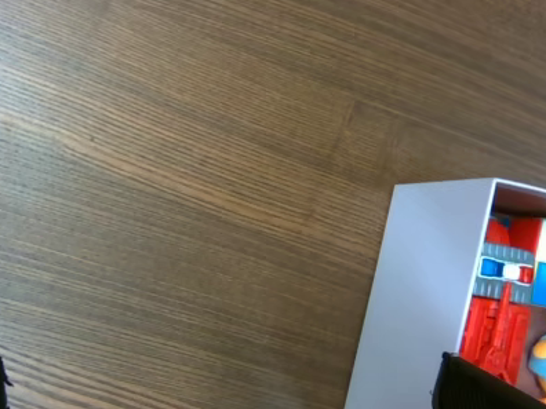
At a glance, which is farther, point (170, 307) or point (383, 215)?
point (383, 215)

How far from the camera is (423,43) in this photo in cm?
30.7

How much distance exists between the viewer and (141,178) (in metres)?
0.265

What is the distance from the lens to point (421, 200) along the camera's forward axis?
266 millimetres

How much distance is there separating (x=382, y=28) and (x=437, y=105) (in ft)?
0.203

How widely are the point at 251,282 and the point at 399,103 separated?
0.150m

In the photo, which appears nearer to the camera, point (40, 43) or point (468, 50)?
point (40, 43)

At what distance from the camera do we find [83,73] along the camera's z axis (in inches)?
10.14

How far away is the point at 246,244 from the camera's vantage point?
0.280 m

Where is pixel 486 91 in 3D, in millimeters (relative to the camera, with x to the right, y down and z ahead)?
(141, -75, 317)

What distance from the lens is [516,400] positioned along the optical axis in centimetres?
7.5

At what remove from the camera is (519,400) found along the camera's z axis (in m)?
0.075

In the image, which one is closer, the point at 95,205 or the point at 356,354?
the point at 95,205

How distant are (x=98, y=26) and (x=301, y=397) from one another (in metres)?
0.263

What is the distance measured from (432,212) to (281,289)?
10.0cm

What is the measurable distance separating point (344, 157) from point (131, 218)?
0.456ft

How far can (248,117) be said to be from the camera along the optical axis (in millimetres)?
280

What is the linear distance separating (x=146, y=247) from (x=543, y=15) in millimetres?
307

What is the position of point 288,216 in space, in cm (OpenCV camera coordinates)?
(0.9, 0.8, 28.6)

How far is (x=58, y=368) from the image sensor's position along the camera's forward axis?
254mm

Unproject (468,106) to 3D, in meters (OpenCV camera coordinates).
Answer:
(0.128, -0.065, 0.314)
